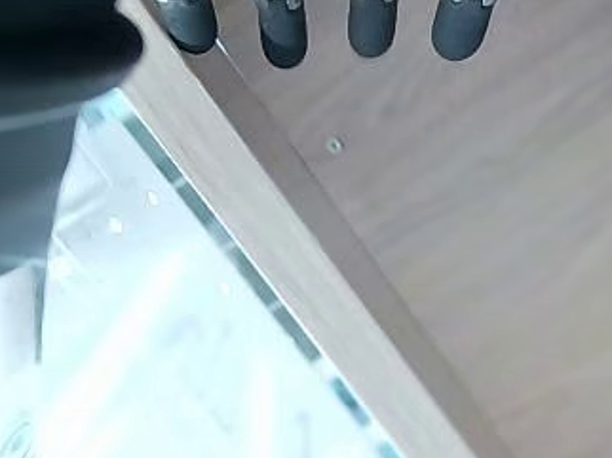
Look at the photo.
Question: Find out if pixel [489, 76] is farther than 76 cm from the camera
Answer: No.

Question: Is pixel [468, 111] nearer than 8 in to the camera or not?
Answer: No.

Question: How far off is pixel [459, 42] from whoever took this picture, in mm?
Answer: 176 mm.

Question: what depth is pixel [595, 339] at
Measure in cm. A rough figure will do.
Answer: 46 cm.

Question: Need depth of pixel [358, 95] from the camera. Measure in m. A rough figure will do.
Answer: 0.40 m.

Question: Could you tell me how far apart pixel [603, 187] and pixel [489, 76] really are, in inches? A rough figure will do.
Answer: 5 in.

